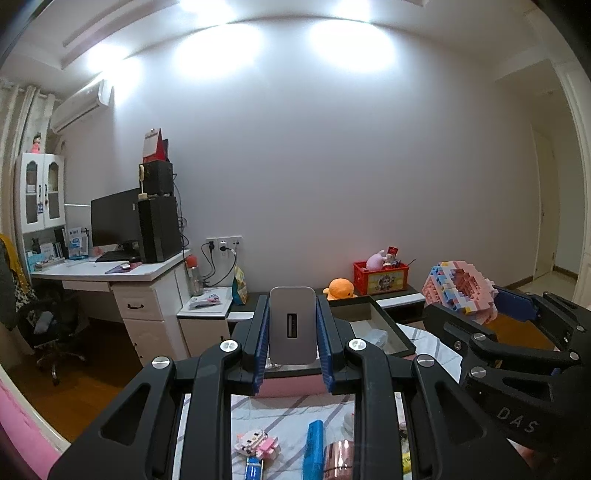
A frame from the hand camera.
Q: Tell me how far into the scene the point at column 131, row 193 sits, measured from the camera. Roughly is fine. Answer in a sentence.
A: Its depth is about 4 feet.
Q: What's the range from the camera to the point at column 453, row 192? Roughly is fine. Answer in a sentence.
A: That's 5 feet.
Q: The point at column 159, row 195 — depth? Roughly is fine. Tell me briefly.
A: Estimated at 4 feet.
